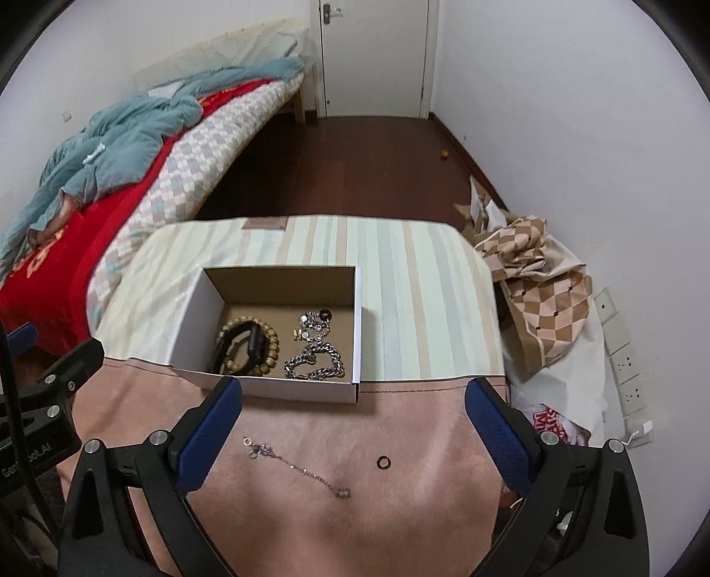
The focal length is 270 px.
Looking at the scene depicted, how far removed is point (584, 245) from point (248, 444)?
944mm

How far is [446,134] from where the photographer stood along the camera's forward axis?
5.415 feet

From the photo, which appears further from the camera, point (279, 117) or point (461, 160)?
point (279, 117)

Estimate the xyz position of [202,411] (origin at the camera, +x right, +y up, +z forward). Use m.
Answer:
(-0.051, -0.038, 0.078)

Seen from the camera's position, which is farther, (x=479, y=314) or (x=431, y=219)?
(x=431, y=219)

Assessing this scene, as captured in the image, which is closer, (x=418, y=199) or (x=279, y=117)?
(x=418, y=199)

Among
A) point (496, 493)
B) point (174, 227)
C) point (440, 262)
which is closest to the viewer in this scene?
point (496, 493)

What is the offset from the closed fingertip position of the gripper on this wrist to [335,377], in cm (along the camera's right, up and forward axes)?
(-1.9, -4.2, 15.0)

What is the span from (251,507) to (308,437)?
98 mm

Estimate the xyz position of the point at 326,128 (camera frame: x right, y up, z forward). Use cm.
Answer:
(-19.6, 130.8, 176.0)

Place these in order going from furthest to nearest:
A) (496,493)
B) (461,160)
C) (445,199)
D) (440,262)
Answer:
(461,160)
(445,199)
(440,262)
(496,493)

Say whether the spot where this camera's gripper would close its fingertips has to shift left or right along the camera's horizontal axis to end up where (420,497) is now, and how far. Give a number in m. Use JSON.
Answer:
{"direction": "right", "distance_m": 0.063}

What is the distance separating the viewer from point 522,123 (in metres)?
0.78

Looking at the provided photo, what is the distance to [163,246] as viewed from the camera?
1.302 feet

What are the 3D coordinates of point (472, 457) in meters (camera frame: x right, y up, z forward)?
(0.121, -0.158, 0.225)

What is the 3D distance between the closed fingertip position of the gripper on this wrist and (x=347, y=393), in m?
0.11

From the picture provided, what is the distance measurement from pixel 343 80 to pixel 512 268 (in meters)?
2.02

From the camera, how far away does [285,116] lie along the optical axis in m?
1.88

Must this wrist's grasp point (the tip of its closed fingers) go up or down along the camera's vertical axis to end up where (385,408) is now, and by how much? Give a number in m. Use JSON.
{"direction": "down", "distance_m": 0.071}

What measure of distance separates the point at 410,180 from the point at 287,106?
1.39 m

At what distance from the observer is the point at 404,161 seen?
142.2 centimetres

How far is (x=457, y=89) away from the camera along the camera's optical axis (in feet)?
4.26

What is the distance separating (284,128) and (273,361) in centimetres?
213.4

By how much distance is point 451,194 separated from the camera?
1.24 m

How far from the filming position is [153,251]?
1.280 feet

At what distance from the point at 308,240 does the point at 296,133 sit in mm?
1782

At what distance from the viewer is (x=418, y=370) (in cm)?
28.2
